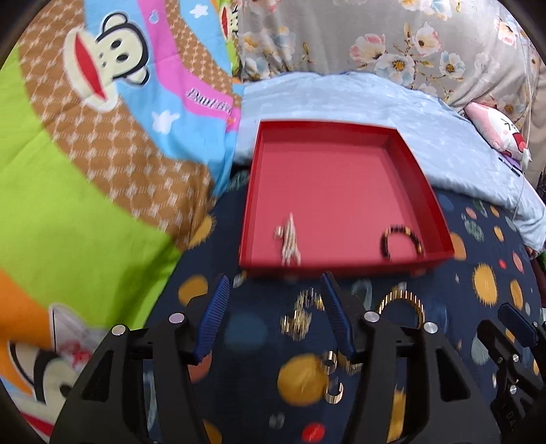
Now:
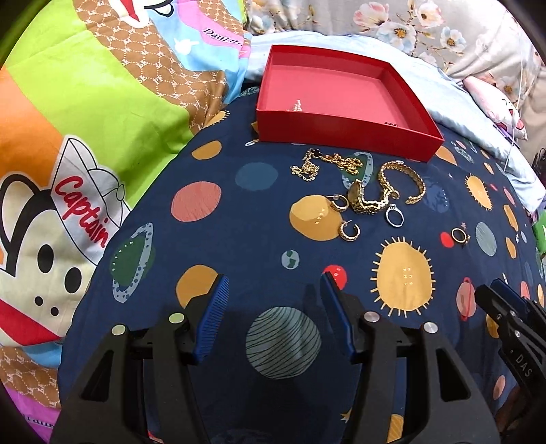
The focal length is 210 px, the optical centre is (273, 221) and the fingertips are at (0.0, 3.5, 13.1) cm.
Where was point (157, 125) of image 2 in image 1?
[136, 266]
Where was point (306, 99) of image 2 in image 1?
[300, 208]
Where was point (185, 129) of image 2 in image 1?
[171, 250]
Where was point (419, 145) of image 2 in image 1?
[427, 264]
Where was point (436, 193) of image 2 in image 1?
[437, 316]
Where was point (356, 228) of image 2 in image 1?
[340, 388]
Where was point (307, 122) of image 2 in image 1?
[300, 262]
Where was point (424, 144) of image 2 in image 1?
[434, 261]
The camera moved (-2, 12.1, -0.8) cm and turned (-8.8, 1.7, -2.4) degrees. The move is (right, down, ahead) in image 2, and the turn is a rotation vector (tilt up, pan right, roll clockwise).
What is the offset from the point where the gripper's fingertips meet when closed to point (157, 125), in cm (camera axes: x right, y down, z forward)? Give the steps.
Same point in image 1: (136, 266)
Lens distortion: too large to triangulate
Estimated depth ≈ 19.1 cm
Right of the camera ≈ -13.0 cm
Down from the camera ≈ -10.8 cm
From the fingertips = (right, down, depth) - fingertips = (-13.0, -10.8, 19.1) - (0.0, 3.5, 13.1) = (-13.0, -14.3, 6.0) cm
Between the fingers? no
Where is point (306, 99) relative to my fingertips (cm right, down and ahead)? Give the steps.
Same point in image 1: (300, 208)
Lens distortion: too large to triangulate
Estimated depth ≈ 27.7 cm
Right of the camera ≈ 5.1 cm
Down from the camera ≈ -18.4 cm
From the fingertips = (right, down, depth) - fingertips = (5.1, -18.4, 27.7) - (0.0, 3.5, 13.1) = (5.1, -21.9, 14.6) cm
Between the fingers? no
